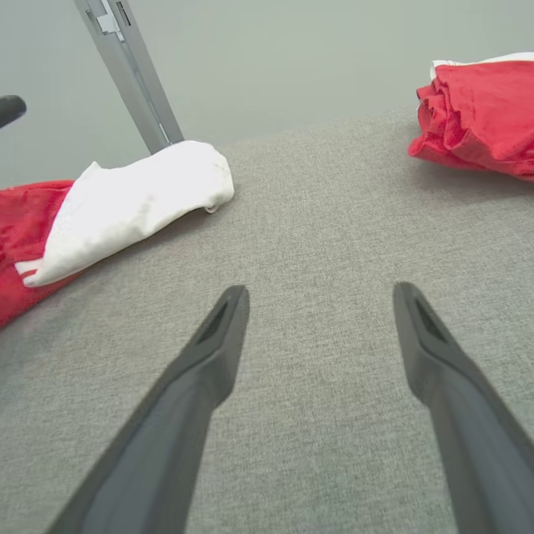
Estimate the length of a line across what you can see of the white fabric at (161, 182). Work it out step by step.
Actual size: about 13.0 cm
Opposite edges: (50, 232), (223, 156)
Size in the image = sqrt((223 - 50)^2 + (232 - 156)^2) = 189 px
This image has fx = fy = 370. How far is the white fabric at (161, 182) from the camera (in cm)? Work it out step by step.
Distance from the camera = focal length * actual size / size in the image = 370 * 13.0 / 189 = 25.4 cm
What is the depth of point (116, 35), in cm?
59.7
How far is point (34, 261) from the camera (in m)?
0.230
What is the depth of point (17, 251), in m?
0.228
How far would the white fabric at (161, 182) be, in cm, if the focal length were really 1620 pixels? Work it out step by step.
Distance from the camera = focal length * actual size / size in the image = 1620 * 13.0 / 189 = 111.4 cm
